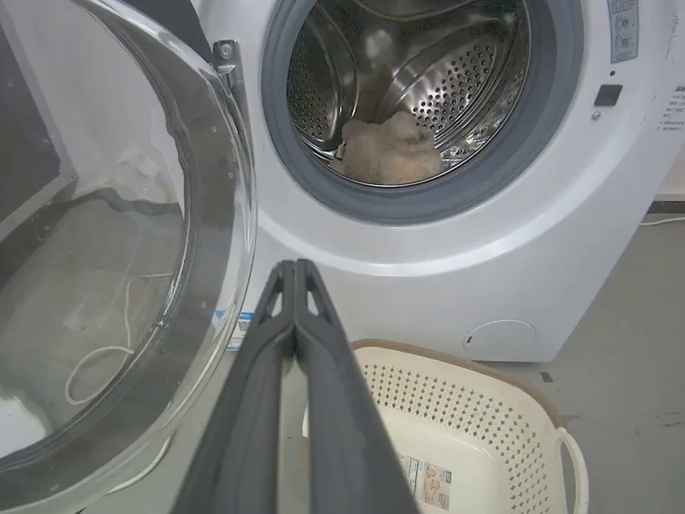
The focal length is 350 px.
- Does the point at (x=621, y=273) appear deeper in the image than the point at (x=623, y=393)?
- yes
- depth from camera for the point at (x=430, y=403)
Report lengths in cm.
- 57.9 centimetres
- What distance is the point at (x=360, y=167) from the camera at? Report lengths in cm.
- 68.0 centimetres
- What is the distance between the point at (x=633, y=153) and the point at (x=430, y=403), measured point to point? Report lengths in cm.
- 43.0 centimetres
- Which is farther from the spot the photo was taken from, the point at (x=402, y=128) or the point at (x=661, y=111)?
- the point at (x=402, y=128)
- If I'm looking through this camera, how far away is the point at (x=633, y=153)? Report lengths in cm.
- 41.7 centimetres
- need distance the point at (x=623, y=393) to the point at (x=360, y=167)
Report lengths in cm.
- 61.7 centimetres
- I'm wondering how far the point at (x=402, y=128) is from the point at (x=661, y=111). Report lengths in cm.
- 30.7 centimetres
